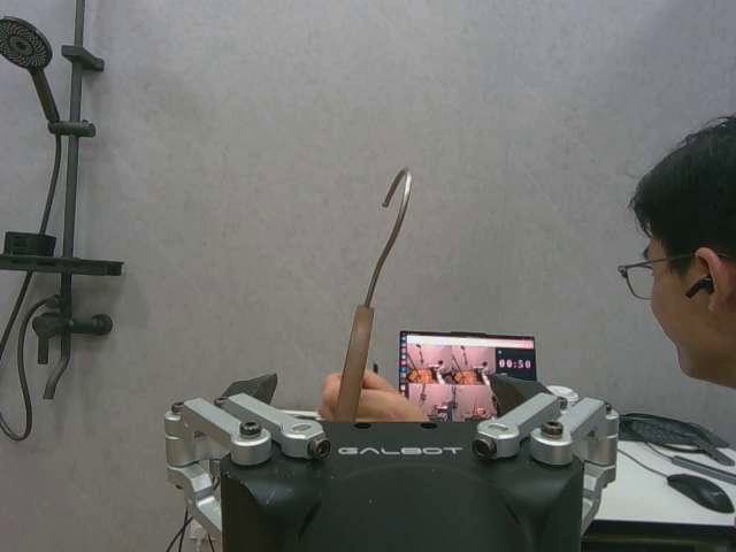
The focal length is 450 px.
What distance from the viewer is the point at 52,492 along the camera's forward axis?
125.7 cm

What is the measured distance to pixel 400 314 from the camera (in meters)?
1.260

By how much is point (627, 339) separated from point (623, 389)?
0.141m

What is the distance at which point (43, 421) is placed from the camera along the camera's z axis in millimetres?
1251

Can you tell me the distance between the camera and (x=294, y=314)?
1.255 metres

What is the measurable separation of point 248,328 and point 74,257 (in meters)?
0.511

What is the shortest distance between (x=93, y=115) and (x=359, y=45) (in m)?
0.755

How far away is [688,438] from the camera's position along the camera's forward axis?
1.144 m

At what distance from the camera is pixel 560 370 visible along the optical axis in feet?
4.175

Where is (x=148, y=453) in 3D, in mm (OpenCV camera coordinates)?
(-604, 489, 1259)

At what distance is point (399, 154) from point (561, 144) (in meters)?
0.452

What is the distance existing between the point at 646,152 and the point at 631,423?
2.454 feet

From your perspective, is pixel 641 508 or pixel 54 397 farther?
pixel 54 397

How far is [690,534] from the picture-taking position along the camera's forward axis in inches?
30.08

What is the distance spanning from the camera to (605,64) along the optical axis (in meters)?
1.247

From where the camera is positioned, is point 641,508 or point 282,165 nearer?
point 641,508

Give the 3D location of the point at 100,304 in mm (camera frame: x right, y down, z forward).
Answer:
(-732, 69, 1246)

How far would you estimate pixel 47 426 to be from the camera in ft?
4.107

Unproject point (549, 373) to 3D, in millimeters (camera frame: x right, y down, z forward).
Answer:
(521, 265, 1275)

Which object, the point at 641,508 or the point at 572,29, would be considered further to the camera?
the point at 572,29

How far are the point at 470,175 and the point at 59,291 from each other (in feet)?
3.870
